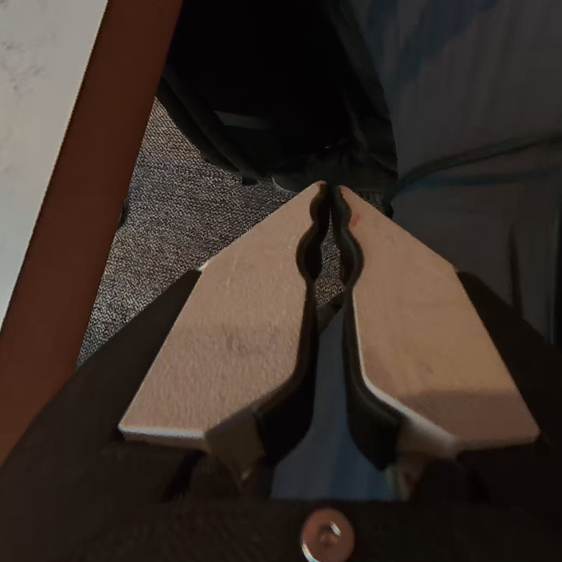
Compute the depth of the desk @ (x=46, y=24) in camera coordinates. 15.4 cm
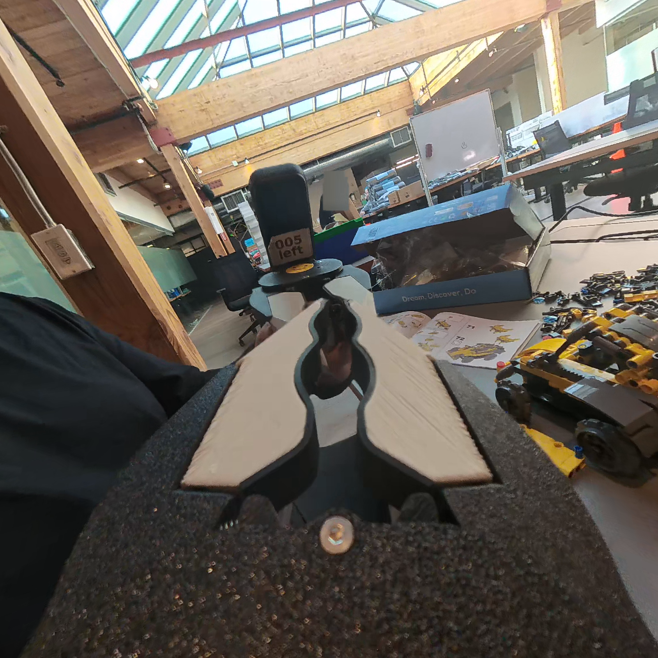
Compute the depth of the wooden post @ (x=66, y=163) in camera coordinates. 80.4 cm
